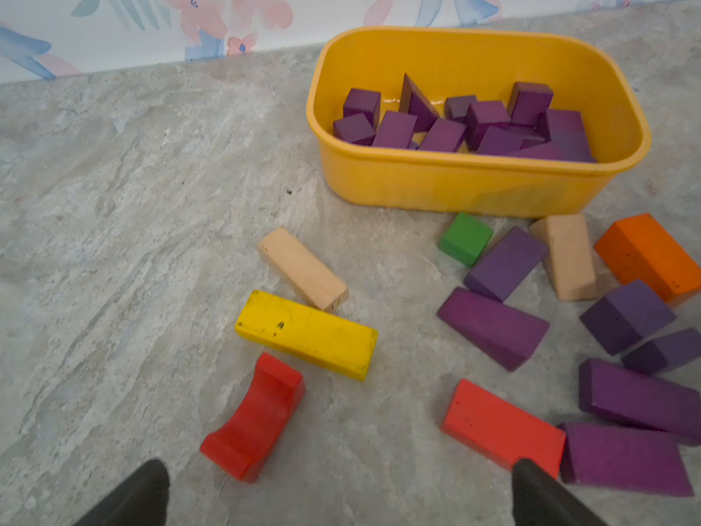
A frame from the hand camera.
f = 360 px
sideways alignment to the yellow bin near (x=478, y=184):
0.10 m to the right
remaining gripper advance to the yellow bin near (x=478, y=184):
0.19 m
